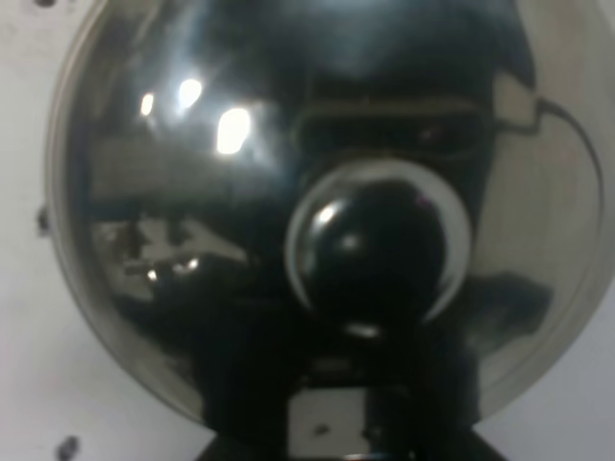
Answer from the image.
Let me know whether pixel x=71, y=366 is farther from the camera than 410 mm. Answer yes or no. No.
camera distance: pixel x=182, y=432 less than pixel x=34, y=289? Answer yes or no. No.
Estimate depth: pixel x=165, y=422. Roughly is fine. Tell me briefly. Roughly 230 mm.
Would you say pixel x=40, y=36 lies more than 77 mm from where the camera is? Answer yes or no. Yes.
